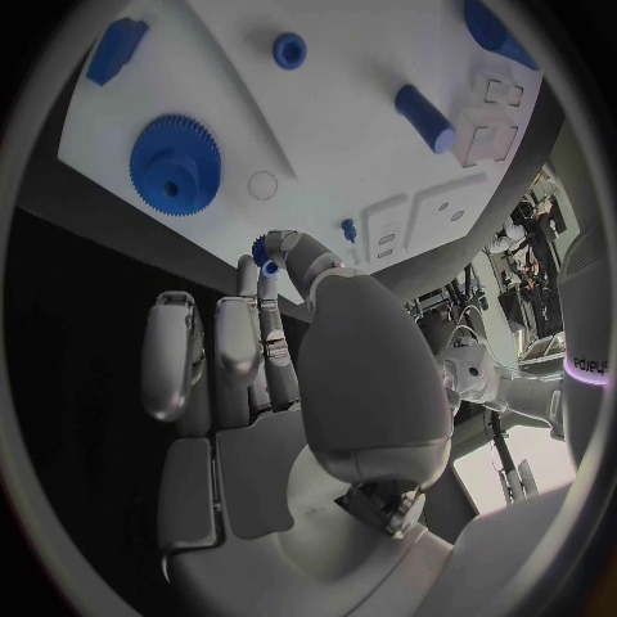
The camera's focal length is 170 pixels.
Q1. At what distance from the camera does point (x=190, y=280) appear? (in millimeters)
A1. 198 millimeters

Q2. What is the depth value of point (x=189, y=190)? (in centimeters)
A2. 8.1 centimeters

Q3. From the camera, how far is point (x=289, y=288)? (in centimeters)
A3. 29.2 centimeters

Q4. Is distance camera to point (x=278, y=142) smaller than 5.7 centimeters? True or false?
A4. false

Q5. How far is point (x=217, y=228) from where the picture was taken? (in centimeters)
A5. 13.9 centimeters

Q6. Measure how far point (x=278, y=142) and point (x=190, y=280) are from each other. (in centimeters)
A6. 18.4 centimeters

